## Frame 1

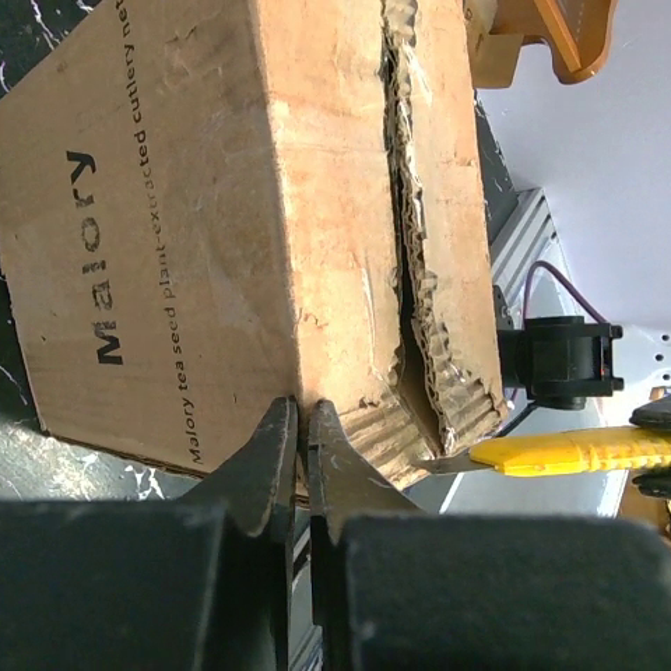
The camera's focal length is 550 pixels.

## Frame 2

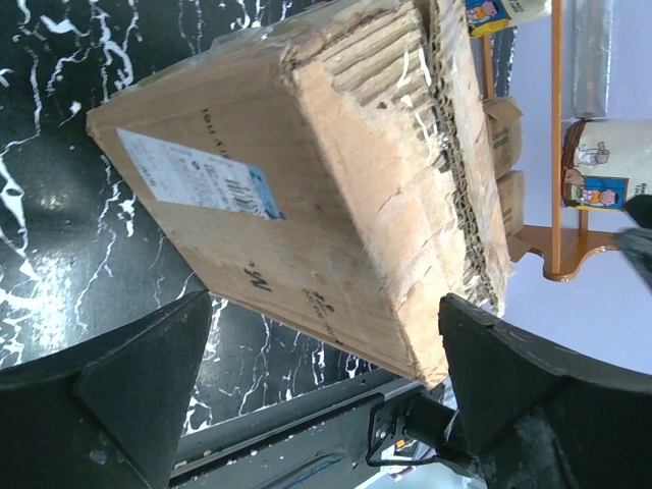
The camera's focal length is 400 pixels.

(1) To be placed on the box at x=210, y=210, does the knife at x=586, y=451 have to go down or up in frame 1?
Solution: up
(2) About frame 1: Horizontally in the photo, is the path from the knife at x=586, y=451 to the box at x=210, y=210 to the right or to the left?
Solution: left
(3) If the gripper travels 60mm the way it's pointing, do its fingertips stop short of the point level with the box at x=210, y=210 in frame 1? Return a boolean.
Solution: false
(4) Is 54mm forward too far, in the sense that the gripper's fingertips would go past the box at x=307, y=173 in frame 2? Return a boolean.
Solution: true
